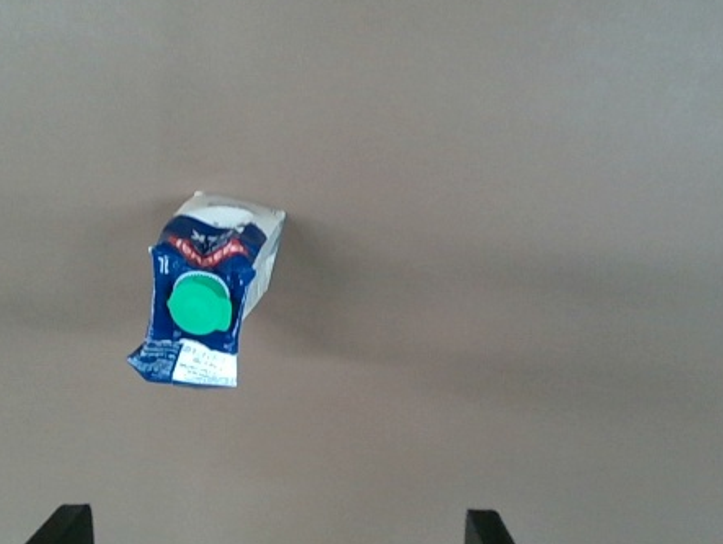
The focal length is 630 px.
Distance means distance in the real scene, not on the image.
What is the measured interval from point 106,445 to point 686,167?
1.841 ft

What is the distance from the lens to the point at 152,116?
494 mm

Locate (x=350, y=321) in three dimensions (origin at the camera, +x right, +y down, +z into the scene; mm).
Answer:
(-10, 43, 550)

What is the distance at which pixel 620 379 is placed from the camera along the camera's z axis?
58.1cm

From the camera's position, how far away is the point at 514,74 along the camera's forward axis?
50.4cm

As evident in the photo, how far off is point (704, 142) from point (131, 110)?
46.0 centimetres

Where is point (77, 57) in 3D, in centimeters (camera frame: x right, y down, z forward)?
(-21.9, -16.5, 47.9)

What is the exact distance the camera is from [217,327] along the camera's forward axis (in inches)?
13.34

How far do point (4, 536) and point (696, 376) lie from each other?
2.219 ft

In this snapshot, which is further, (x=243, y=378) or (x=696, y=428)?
(x=696, y=428)

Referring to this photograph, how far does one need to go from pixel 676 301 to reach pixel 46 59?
558 mm

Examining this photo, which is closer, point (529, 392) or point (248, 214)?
point (248, 214)

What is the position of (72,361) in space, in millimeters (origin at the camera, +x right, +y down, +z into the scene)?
(-258, 80, 546)

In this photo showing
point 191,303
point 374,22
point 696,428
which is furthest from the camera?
point 696,428

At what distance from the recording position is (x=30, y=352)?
54.1 centimetres

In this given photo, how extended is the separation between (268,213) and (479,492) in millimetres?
338

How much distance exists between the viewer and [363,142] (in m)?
0.510

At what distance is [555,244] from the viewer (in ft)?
1.781

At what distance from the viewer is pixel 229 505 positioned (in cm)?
59.5

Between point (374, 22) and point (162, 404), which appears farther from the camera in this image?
point (162, 404)

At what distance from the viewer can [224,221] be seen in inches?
16.50

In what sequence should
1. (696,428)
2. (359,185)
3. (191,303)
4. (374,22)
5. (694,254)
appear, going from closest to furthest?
(191,303) < (374,22) < (359,185) < (694,254) < (696,428)

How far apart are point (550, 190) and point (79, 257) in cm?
39.7
